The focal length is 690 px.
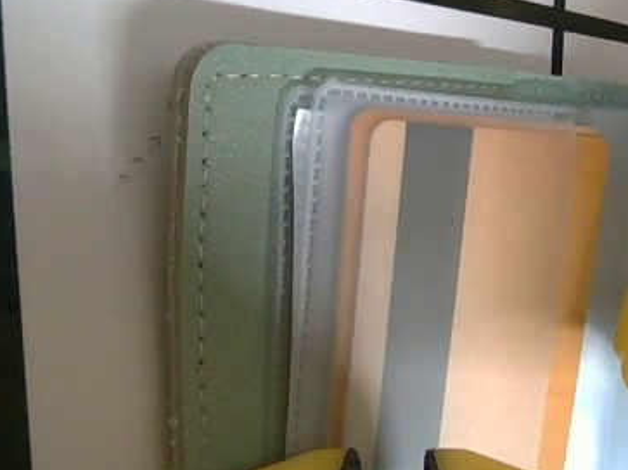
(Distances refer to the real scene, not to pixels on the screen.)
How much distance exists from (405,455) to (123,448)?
0.132 ft

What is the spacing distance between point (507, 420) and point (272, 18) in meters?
0.07

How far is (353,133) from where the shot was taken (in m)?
0.09

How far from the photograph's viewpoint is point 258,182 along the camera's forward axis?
0.270 ft

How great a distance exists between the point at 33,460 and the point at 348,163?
48mm

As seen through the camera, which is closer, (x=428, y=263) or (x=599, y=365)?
(x=428, y=263)

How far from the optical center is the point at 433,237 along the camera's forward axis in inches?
3.73

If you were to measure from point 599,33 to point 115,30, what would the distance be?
0.10 meters

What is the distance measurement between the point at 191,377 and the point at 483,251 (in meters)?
0.05

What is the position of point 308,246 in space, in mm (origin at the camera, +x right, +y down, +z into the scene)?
(0, 1, 85)

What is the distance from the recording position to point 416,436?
10.0 cm

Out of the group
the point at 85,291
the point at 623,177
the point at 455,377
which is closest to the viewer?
the point at 85,291

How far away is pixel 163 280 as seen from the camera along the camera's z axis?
0.08 m

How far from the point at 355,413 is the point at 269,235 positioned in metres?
0.03

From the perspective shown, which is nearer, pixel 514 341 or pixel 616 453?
pixel 514 341

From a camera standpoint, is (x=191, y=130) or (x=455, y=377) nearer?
(x=191, y=130)

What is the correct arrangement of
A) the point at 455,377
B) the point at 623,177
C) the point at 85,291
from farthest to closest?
1. the point at 623,177
2. the point at 455,377
3. the point at 85,291

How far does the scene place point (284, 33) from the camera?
89 millimetres

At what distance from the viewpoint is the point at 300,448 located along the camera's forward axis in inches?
3.55

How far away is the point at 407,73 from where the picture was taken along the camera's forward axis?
9.7 cm

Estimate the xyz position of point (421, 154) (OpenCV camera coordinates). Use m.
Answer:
(0.014, -0.011, 0.090)

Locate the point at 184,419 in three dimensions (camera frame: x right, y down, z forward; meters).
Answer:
(-0.015, 0.022, 0.084)

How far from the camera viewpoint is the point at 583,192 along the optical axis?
0.384 feet
